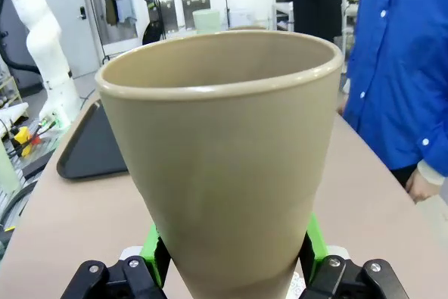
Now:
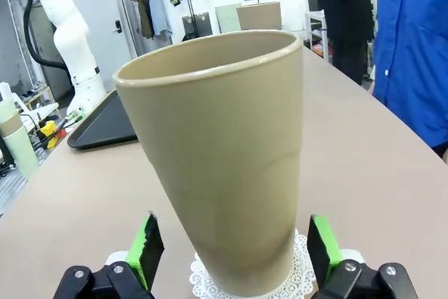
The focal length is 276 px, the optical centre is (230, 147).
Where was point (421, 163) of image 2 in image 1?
[396, 206]
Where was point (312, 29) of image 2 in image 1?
[278, 20]
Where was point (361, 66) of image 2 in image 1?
hidden
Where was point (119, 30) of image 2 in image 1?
[83, 17]
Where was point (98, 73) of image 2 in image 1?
[70, 77]
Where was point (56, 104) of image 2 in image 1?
[25, 104]
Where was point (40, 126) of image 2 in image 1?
[13, 132]
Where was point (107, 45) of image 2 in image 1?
[71, 32]
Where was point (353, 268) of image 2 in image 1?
on the gripper
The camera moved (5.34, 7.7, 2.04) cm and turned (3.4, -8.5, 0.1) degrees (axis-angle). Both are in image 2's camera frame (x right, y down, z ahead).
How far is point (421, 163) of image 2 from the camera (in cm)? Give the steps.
Same point in image 1: (396, 206)
Lens distortion: too large to triangulate
Estimated depth ≈ 25.1 cm
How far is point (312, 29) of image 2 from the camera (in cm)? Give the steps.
Same point in image 1: (278, 20)
Lens distortion: too large to triangulate
Estimated depth ≈ 322.6 cm
